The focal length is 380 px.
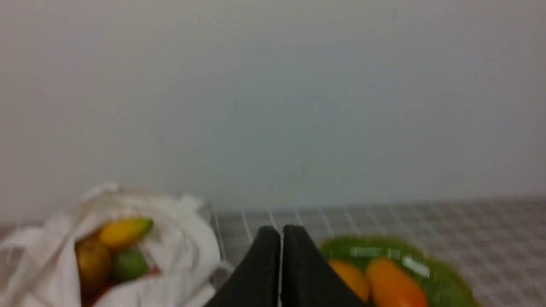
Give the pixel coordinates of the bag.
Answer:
(179,238)

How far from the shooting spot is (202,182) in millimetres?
615

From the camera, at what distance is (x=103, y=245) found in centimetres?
39.2

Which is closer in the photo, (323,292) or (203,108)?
(323,292)

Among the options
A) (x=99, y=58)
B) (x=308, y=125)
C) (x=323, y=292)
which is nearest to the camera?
(x=323, y=292)

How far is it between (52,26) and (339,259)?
0.469m

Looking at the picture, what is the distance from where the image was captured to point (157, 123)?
0.531m

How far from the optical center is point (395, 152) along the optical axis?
0.673 m

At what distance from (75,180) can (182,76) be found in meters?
0.225

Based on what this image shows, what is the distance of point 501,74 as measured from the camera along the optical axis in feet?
2.040

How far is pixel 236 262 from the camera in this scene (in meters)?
0.560

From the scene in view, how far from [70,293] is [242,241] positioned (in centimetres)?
28.5

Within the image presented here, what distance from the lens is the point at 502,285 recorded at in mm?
597

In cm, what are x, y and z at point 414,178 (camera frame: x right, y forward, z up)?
(26.4, 73.0, -3.9)

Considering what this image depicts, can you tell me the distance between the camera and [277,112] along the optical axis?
22.28 inches

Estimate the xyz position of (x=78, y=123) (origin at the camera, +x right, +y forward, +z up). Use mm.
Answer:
(-256, 505, 45)

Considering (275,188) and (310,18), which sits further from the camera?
(275,188)

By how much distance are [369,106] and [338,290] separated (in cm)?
54.6
